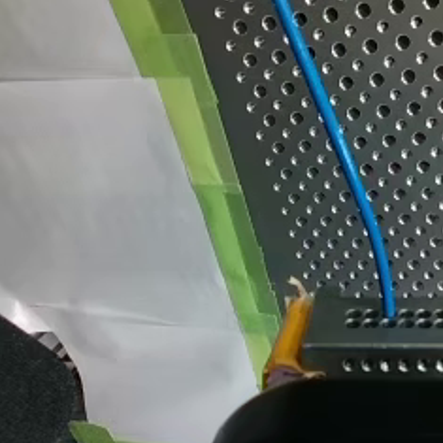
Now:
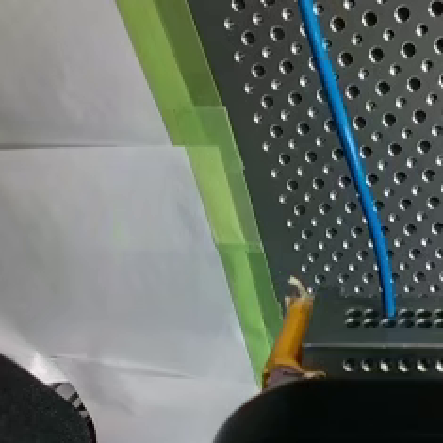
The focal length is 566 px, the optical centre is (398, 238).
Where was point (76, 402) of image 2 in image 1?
[61, 352]
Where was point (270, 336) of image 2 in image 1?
[252, 282]
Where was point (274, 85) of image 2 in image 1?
[246, 8]
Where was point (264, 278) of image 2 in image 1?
[245, 223]
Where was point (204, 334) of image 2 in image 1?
[185, 281]
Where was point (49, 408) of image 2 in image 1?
[33, 357]
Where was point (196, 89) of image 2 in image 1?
[164, 14]
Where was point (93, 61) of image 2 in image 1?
out of view
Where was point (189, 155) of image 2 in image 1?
[159, 88]
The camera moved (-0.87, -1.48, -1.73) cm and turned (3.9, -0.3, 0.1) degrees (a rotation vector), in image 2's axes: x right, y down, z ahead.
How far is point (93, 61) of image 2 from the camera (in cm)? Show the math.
Match in image 1: out of view, so can't triangulate
Depth by eye ≈ 39.2 cm
